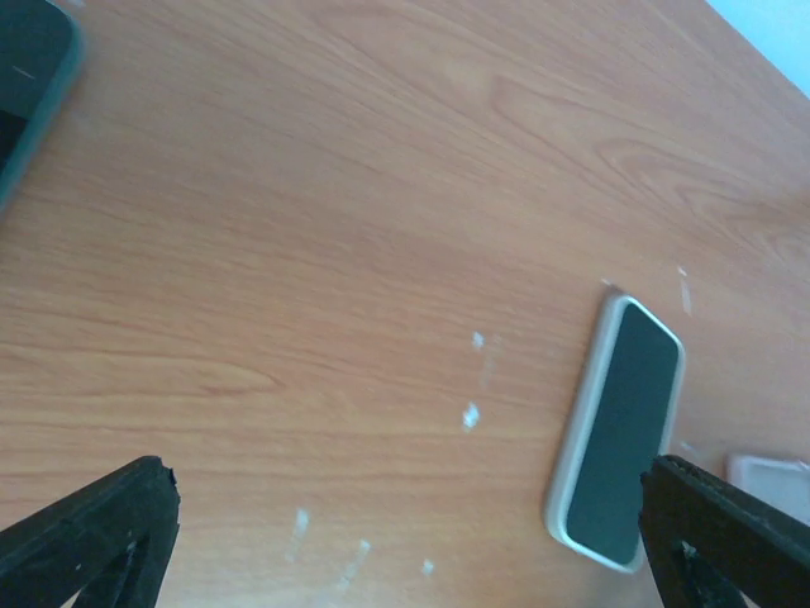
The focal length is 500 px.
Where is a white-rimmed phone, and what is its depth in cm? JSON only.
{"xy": [620, 424], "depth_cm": 28.8}
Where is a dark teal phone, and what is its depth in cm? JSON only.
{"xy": [41, 38], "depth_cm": 16.0}
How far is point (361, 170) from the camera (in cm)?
22.8
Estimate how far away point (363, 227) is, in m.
0.23
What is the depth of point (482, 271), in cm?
26.1
